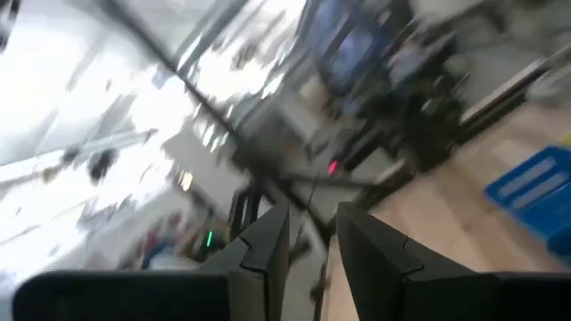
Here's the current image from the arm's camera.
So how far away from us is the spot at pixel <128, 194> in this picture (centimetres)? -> roughly 343.8 cm
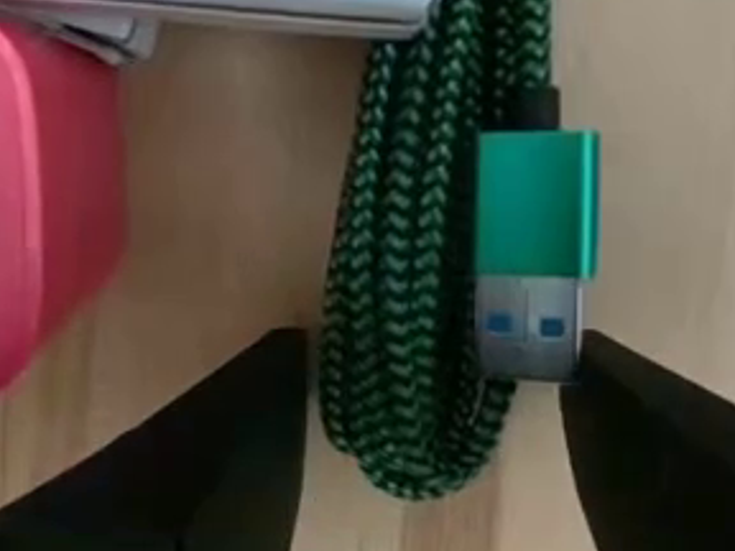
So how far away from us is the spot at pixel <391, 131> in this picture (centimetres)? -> roughly 9.2 cm
